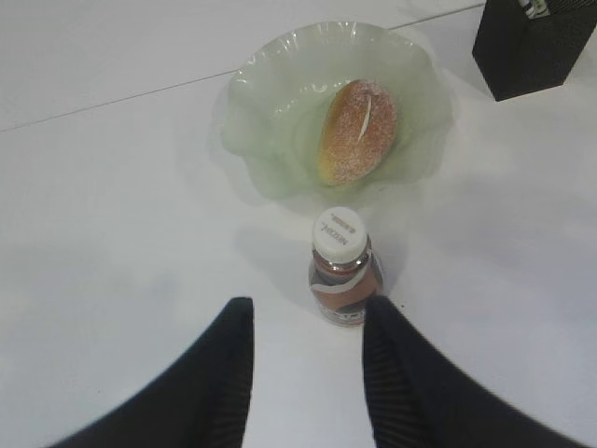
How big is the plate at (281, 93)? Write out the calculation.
True size ≈ 23.1 cm
Edge pixels: (227, 103), (451, 121)
Size in the image = √((451 - 227)² + (121 - 103)²) = 225 px
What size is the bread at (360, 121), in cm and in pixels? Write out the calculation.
True size ≈ 9.9 cm
Edge pixels: (349, 181), (368, 80)
Size in the image = √((368 - 349)² + (181 - 80)²) = 103 px
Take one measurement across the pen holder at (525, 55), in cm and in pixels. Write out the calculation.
True size ≈ 10.3 cm
Edge pixels: (473, 50), (581, 50)
Size in the image = 581 - 473 = 108 px
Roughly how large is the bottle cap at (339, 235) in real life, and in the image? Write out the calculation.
True size ≈ 3.3 cm
Edge pixels: (320, 216), (359, 255)
Size in the image = √((359 - 320)² + (255 - 216)²) = 55 px
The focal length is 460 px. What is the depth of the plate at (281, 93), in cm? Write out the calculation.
Depth = focal length × true size / size in the image = 460 × 23.1 / 225 = 47.2 cm
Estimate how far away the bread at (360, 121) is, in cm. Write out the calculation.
Depth = focal length × true size / size in the image = 460 × 9.9 / 103 = 44.2 cm
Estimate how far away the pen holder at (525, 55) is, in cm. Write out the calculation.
Depth = focal length × true size / size in the image = 460 × 10.3 / 108 = 43.9 cm
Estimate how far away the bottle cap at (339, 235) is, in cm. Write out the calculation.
Depth = focal length × true size / size in the image = 460 × 3.3 / 55 = 27.6 cm
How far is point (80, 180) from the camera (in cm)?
50.7
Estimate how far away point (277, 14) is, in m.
0.57
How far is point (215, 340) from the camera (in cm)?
9.4
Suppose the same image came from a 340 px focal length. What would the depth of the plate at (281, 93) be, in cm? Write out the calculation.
Depth = focal length × true size / size in the image = 340 × 23.1 / 225 = 34.9 cm
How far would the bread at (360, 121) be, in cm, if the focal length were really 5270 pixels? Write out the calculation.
Depth = focal length × true size / size in the image = 5270 × 9.9 / 103 = 506.5 cm
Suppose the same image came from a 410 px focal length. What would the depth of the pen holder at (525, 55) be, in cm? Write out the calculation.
Depth = focal length × true size / size in the image = 410 × 10.3 / 108 = 39.1 cm
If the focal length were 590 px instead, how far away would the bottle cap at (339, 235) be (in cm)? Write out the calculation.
Depth = focal length × true size / size in the image = 590 × 3.3 / 55 = 35.4 cm
